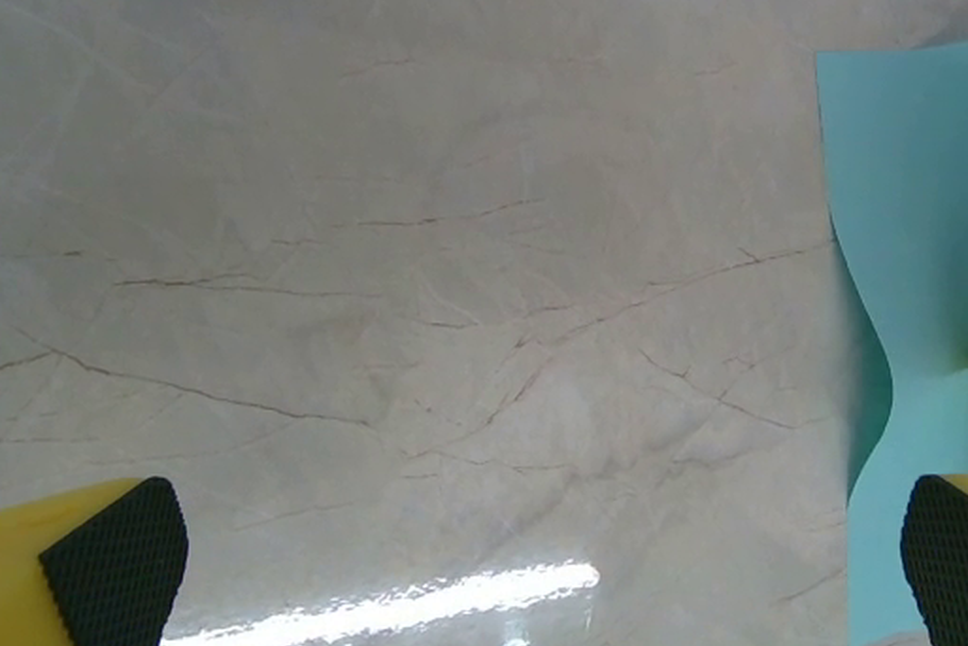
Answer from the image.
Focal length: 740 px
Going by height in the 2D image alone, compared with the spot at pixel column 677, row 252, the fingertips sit lower.
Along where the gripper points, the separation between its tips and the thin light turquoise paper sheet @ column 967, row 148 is 172 mm.
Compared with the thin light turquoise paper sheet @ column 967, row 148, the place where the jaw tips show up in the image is lower.
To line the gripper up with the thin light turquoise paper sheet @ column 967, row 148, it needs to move 148 mm right.
